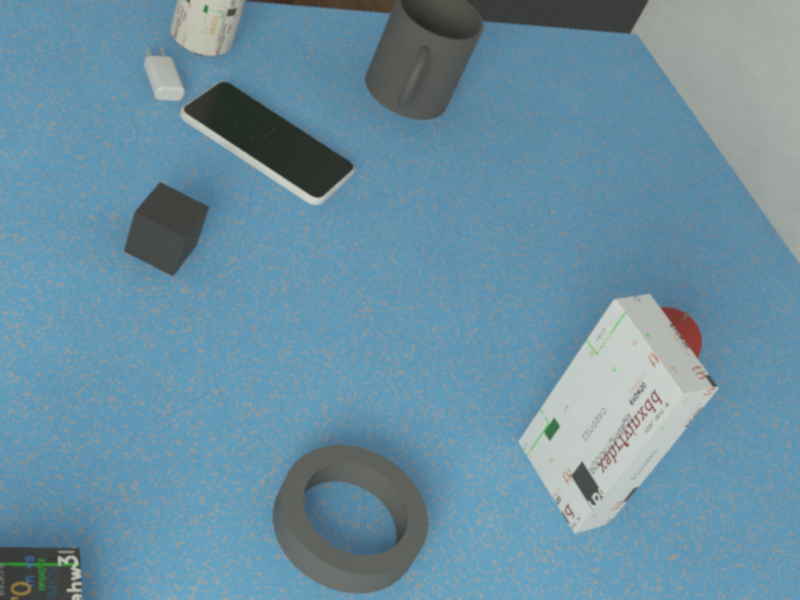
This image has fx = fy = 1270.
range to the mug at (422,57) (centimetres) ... 118
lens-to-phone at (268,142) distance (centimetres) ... 114
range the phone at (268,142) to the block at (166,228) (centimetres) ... 20
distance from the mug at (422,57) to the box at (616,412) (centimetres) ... 43
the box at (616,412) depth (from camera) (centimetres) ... 91
